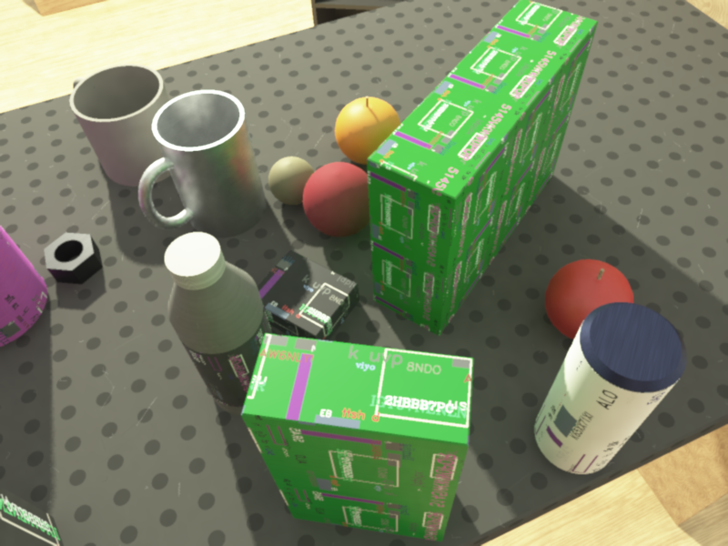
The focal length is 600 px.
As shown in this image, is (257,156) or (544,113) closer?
(544,113)

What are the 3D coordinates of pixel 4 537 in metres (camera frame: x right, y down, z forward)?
(-0.187, 0.137, 0.313)

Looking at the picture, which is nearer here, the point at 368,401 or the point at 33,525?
the point at 368,401

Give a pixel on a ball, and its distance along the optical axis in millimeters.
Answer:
(338, 199), 483 millimeters

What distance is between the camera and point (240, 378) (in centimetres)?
39.1

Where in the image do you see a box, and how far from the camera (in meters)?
[472,161], 0.359 meters

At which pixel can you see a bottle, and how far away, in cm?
(216, 317), 34.3 cm

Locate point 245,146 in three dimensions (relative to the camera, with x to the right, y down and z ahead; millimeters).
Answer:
(-95, -101, 483)

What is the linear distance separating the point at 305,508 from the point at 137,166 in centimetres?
35.4

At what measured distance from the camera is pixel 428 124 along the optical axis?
381 millimetres

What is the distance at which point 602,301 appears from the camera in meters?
0.419

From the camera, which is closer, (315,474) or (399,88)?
(315,474)

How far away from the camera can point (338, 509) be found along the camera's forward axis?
1.168 feet

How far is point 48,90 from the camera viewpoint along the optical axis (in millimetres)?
2032

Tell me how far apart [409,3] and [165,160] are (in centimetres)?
42.9

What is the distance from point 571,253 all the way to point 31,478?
0.444 m

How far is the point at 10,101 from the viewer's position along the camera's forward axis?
2005 millimetres

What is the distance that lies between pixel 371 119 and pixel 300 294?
178mm

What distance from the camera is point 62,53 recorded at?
2158 millimetres

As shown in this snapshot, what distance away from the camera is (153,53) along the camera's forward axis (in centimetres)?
213.5
